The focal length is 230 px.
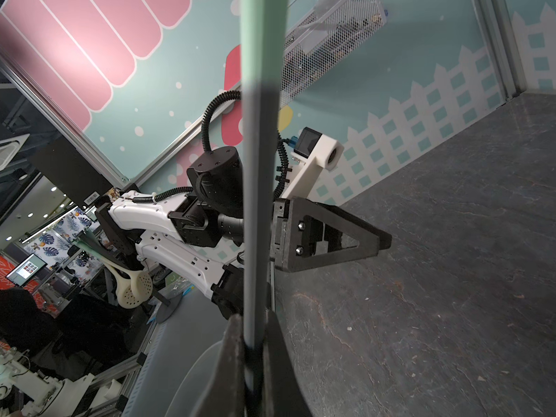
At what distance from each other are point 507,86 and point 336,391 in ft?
2.558

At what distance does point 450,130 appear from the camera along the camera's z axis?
70.2 cm

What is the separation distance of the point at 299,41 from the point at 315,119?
0.228m

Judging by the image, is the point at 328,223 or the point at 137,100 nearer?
the point at 328,223

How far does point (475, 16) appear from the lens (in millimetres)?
592

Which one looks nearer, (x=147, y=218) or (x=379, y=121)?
(x=147, y=218)

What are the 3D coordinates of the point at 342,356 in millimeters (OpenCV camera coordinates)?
(102, 226, 404)

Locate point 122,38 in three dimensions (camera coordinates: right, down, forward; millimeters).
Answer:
(-411, -420, 561)

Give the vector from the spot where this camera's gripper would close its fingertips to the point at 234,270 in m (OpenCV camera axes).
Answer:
(-0.088, 0.077, 0.407)

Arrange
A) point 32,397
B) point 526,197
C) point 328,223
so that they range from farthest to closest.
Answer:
point 32,397 > point 526,197 > point 328,223

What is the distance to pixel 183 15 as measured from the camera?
0.552m

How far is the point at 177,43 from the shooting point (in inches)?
22.66

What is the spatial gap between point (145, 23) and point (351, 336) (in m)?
0.806

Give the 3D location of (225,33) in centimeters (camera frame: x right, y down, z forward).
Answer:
(-13.7, -41.8, 57.5)

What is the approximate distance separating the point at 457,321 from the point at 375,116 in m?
0.500

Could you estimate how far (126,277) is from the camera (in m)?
0.796

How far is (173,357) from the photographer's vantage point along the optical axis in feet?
2.184

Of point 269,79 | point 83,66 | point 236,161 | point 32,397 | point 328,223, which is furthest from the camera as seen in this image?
point 32,397

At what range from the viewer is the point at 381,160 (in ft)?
2.385

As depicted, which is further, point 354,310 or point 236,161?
point 354,310

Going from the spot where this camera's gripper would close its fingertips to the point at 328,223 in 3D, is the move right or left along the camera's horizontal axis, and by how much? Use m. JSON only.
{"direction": "right", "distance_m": 0.054}

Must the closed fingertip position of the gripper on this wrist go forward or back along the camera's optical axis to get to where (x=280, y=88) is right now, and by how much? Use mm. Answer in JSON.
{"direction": "back", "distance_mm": 49}

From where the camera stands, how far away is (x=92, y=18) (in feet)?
1.765

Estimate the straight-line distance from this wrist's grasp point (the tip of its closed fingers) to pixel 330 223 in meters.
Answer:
0.137

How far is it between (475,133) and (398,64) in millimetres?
238

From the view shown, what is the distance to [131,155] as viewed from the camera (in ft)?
2.271

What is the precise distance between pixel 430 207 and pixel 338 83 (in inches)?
14.23
